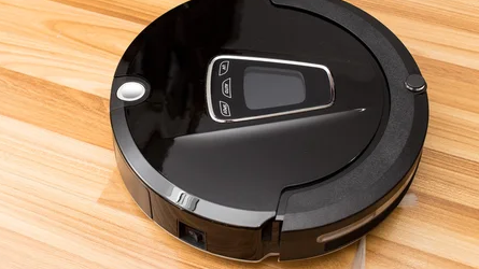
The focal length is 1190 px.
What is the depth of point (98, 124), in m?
1.37
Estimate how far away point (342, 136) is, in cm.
122.5
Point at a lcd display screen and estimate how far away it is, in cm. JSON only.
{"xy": [272, 87], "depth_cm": 127.4}
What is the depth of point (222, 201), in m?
1.19
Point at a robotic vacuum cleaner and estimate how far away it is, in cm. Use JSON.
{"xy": [267, 123], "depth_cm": 124.4}
